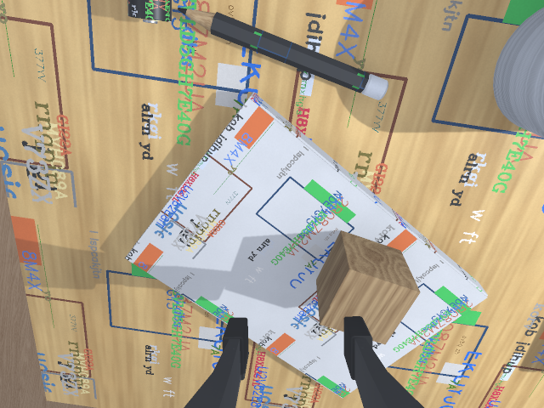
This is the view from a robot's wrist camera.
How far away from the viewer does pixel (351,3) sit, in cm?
16.6 cm

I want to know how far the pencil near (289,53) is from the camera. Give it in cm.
16.8 cm

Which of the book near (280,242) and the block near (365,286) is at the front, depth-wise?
the block

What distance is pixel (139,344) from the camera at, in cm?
26.5 cm

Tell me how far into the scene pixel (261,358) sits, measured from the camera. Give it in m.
0.264 m

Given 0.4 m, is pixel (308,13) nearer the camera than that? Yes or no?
yes

